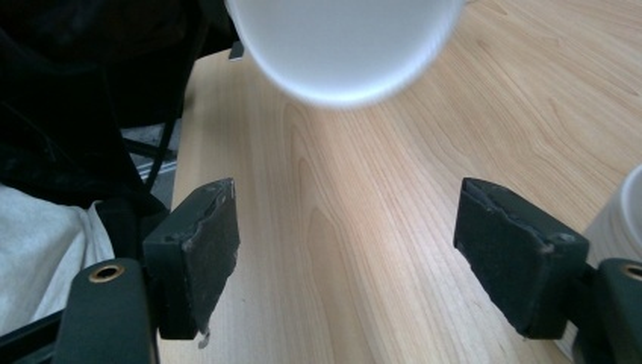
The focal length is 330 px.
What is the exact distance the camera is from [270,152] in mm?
317

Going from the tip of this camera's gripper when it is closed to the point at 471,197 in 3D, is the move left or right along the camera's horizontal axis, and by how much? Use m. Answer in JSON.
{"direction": "right", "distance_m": 0.032}

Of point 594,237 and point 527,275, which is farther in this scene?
point 594,237

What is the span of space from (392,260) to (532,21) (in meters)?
0.33

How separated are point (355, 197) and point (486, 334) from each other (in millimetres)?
126

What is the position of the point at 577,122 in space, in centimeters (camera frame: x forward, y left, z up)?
(26.6, -21.0, 4.9)

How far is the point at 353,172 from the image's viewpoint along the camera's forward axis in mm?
280

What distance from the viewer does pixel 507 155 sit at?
25.9 cm

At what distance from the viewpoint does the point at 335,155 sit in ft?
0.97

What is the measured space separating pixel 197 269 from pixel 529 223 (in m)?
0.07

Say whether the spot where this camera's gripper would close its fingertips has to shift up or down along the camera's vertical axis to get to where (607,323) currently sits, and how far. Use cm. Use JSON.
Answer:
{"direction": "down", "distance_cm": 1.8}

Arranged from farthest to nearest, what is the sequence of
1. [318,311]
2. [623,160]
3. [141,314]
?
1. [623,160]
2. [318,311]
3. [141,314]

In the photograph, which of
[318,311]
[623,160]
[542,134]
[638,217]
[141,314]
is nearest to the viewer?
[141,314]

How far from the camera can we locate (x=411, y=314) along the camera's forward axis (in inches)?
7.85

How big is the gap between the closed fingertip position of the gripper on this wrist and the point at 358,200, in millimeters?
150

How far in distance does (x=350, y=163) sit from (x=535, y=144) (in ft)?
0.48

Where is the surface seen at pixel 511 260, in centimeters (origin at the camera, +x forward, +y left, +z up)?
(7.5, -4.4, -1.8)

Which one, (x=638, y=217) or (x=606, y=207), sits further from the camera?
(x=606, y=207)

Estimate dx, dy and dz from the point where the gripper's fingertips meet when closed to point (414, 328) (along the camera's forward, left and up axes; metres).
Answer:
(0.082, -0.047, -0.080)

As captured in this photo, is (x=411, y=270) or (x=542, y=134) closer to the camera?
(x=411, y=270)

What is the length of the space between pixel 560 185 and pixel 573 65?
151 millimetres

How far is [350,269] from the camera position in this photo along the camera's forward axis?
226 mm

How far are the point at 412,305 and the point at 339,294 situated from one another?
0.05 metres

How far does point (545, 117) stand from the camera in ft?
0.91

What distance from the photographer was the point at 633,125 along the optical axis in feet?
0.83

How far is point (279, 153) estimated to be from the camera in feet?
1.02

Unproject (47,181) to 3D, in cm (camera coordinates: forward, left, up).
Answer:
(31.3, 26.2, 0.0)
